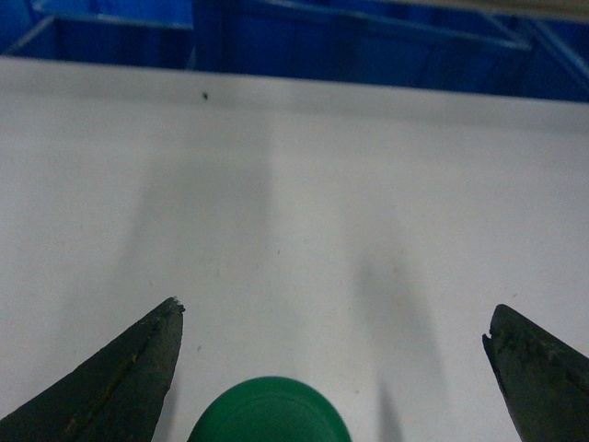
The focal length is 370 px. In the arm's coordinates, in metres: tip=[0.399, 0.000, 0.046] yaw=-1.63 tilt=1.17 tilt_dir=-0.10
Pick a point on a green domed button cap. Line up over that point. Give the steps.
Green domed button cap: pixel (269, 411)
Where the gripper would land: (307, 378)
Offset right in the picture ~ -0.016 m
Offset up in the picture ~ -0.027 m
Picture right, in the arm's axes = (cos(yaw), sin(yaw)) = (cos(-1.63), sin(-1.63)) = (-0.059, -0.998)
Picture up, in the arm's axes = (-sin(yaw), cos(yaw)) = (0.998, -0.059)
Move = offset right * picture right + offset up * picture up = -0.016 * (-0.059, -0.998) + (-0.027) * (0.998, -0.059) = (-0.026, 0.018) m
Goal = tip + move = (0.399, 0.000) + (-0.026, 0.018) = (0.373, 0.018) m
Length of the move = sqrt((-0.026)**2 + 0.018**2) = 0.032 m
Lined up before moving (within 0.02 m)? 0.032 >= 0.02, so no
